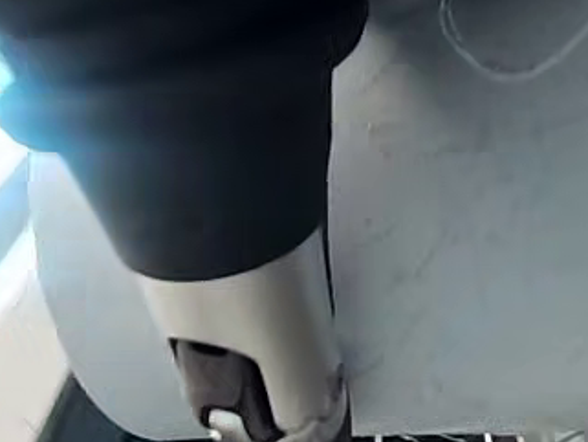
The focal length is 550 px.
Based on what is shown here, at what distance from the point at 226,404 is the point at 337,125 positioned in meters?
0.043

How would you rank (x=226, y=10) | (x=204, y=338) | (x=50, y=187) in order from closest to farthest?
(x=226, y=10) < (x=204, y=338) < (x=50, y=187)

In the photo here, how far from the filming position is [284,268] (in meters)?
0.065

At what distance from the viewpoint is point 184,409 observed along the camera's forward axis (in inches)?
4.21

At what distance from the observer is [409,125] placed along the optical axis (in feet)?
0.269

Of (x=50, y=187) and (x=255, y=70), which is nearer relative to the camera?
(x=255, y=70)

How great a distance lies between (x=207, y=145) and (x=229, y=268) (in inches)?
0.61

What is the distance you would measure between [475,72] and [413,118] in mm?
11

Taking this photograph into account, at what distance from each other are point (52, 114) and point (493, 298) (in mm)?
63

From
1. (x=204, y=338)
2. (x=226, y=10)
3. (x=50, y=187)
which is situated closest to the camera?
(x=226, y=10)

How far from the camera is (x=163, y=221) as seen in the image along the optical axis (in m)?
0.059

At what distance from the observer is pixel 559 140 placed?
3.01 inches

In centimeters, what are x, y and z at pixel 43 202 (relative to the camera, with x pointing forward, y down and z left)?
(10.2, -0.3, 4.6)

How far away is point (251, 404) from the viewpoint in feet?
0.246

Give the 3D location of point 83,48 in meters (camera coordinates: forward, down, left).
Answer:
(0.048, -0.015, 0.018)

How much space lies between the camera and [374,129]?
83mm

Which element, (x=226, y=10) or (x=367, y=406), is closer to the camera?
(x=226, y=10)

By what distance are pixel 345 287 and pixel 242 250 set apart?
28mm

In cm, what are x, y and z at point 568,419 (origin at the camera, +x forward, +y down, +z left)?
(8.5, 3.0, -4.2)

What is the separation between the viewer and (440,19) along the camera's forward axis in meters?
0.083

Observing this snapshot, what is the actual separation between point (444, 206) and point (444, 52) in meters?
0.023

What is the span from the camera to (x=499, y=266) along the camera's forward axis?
0.261 ft
